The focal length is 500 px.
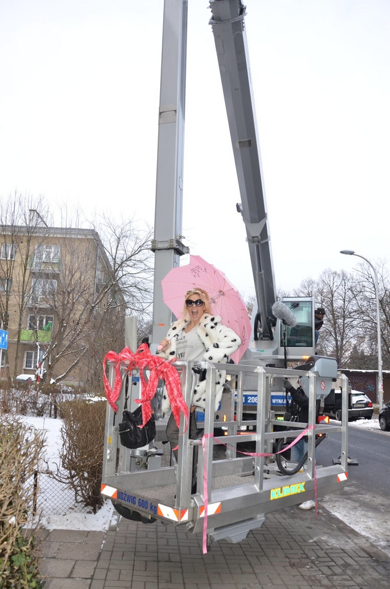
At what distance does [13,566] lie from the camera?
8.09 ft

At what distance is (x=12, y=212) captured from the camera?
65.8ft

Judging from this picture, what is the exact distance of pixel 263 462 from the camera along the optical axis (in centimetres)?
406

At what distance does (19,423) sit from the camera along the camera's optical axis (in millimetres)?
3631

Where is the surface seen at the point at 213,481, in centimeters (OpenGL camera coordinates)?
(18, -181, -482)

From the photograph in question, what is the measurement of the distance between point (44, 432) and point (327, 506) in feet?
15.9

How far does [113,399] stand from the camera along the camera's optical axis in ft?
14.1

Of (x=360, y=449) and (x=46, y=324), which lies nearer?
(x=360, y=449)

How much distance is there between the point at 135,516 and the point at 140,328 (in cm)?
2215

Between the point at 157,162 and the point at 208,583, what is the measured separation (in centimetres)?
471

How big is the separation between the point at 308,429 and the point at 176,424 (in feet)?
4.84

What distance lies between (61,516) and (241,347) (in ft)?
9.10

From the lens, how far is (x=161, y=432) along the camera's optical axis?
17.5ft

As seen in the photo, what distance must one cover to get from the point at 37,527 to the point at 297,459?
182 inches

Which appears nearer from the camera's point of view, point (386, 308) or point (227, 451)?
point (227, 451)

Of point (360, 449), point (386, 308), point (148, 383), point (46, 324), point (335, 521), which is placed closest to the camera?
point (148, 383)

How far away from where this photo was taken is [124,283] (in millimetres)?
22844

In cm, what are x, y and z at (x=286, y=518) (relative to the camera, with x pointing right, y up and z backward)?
(117, -288, -638)

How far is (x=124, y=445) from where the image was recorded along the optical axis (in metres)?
4.40

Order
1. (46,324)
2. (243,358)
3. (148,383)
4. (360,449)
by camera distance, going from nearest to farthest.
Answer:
(148,383), (243,358), (360,449), (46,324)

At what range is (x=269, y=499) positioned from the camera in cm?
411

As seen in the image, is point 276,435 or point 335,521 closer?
point 276,435

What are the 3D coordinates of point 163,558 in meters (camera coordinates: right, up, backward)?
(-0.30, -2.52, -4.77)
